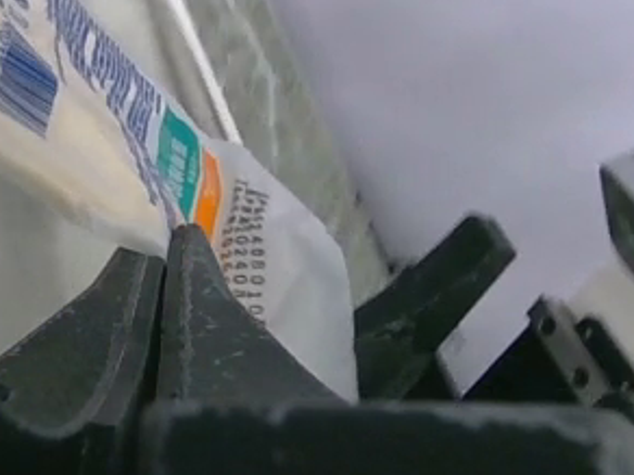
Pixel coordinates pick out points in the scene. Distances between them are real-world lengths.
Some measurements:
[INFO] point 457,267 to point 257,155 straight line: 387 mm
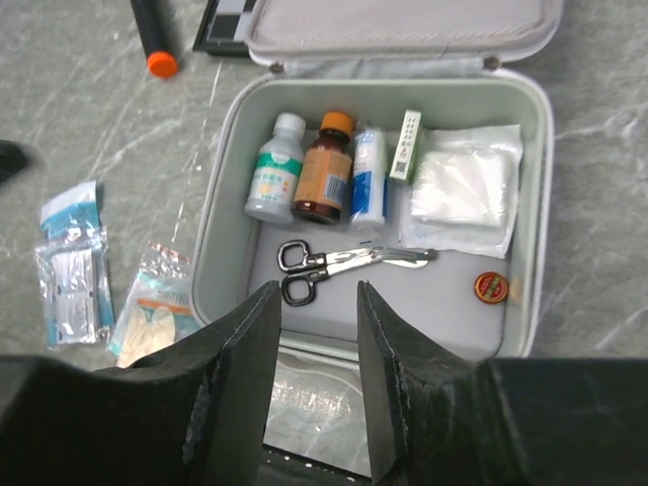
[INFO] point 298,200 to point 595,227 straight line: 247 mm
